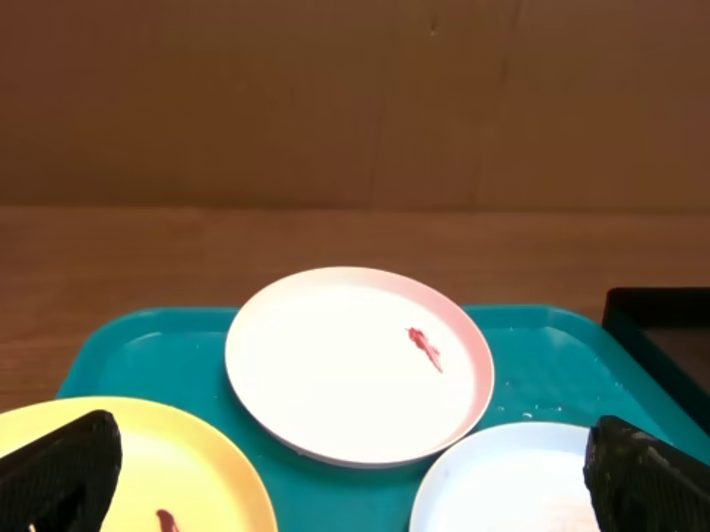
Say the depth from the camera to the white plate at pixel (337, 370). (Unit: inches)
About 13.5 in
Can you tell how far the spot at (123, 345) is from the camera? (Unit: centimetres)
About 35.3 cm
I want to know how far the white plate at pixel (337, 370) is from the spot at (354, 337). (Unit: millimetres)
About 35 mm
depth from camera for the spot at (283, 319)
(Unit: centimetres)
About 36.7 cm
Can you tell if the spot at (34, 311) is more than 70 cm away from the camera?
No
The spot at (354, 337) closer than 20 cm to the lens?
No
